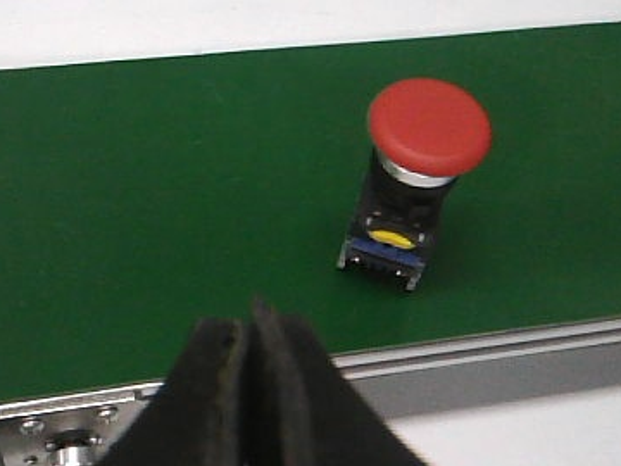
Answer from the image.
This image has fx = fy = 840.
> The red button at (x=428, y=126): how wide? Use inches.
Looks like 1.4 inches.
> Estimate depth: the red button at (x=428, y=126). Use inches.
10.0 inches or so.
